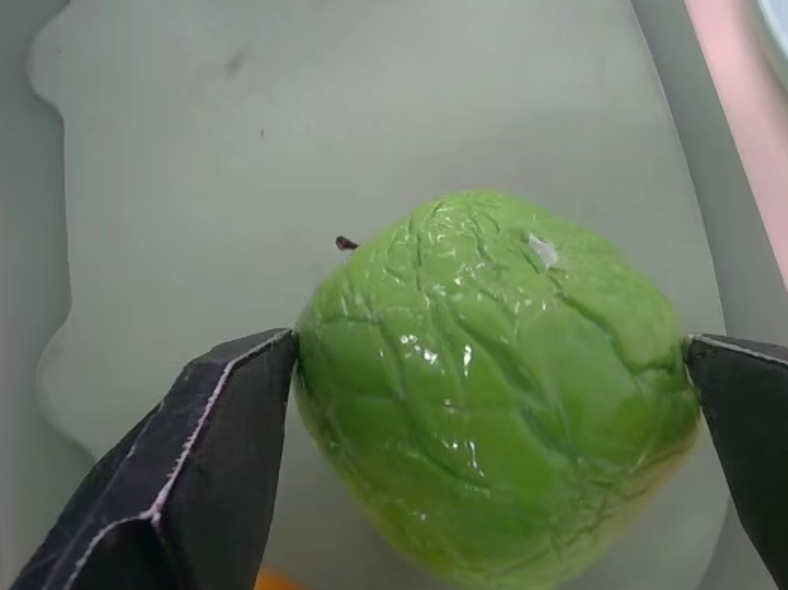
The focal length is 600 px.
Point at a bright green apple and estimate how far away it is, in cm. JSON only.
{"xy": [491, 384], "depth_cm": 8.1}
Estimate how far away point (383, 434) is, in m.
0.084
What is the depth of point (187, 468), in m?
0.061
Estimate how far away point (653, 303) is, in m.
0.093
